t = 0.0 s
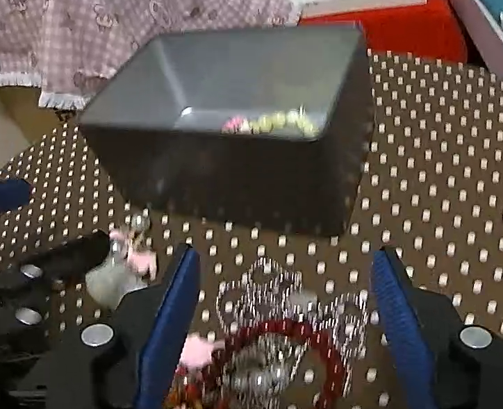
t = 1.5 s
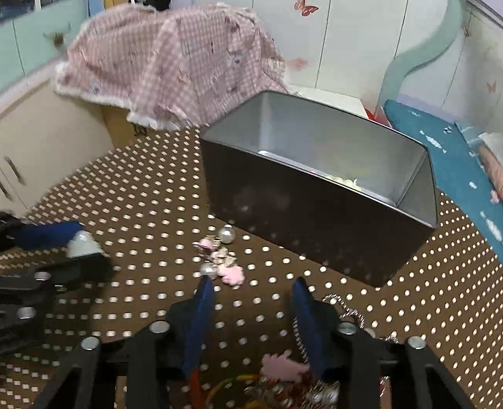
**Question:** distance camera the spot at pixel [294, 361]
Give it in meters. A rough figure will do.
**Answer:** 0.11 meters

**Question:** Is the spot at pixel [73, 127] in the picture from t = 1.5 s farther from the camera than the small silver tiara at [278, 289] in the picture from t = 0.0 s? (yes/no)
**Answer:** yes

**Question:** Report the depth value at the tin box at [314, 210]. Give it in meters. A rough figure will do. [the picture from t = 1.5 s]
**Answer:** 0.13 meters

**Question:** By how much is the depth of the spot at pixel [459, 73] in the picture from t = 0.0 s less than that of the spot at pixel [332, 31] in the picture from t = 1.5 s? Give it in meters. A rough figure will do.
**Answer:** 0.71 meters

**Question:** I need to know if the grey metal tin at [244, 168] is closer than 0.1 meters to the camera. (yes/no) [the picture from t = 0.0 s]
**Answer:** no

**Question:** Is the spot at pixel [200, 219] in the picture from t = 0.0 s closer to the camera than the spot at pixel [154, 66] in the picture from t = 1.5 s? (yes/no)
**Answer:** yes

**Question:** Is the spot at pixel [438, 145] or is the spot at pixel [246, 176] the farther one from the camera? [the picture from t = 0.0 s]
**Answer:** the spot at pixel [438, 145]

